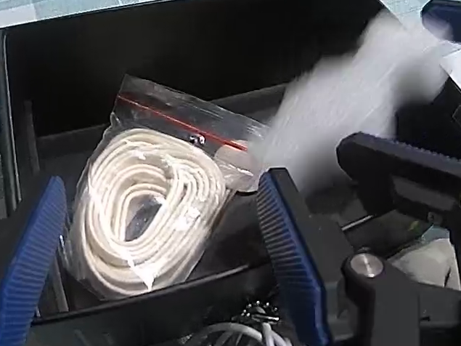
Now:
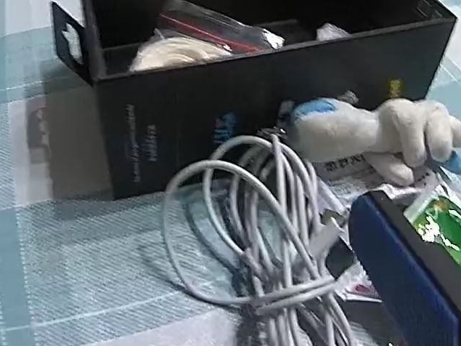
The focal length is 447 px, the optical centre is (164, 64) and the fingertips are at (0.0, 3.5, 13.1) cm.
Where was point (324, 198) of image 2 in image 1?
out of view
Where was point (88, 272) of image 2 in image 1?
out of view
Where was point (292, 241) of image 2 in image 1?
out of view
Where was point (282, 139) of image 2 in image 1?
[275, 327]
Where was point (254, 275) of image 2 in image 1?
out of view
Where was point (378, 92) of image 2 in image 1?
[397, 246]
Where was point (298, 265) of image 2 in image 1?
out of view
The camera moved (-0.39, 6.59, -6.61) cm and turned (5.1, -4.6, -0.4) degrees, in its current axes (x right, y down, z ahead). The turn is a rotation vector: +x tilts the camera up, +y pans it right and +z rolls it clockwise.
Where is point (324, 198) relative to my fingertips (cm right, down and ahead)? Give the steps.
Match in image 1: out of view, so can't triangulate
Depth ≈ 17.9 cm
Right of the camera ≈ 7.0 cm
Down from the camera ≈ 5.8 cm
From the fingertips = (right, down, depth) - fingertips = (7.0, 5.8, 17.9) - (0.0, 3.5, 13.1) = (7.0, 2.3, 4.8) cm
Is that point where the fingertips would close? no
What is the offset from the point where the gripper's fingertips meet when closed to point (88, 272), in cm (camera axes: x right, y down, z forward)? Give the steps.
Match in image 1: out of view, so can't triangulate
Depth ≈ 17.2 cm
Right of the camera ≈ -3.2 cm
Down from the camera ≈ 8.8 cm
From the fingertips = (right, down, depth) - fingertips = (-3.2, 8.8, 17.2) - (0.0, 3.5, 13.1) = (-3.2, 5.3, 4.1) cm
Is that point where the fingertips would close? no
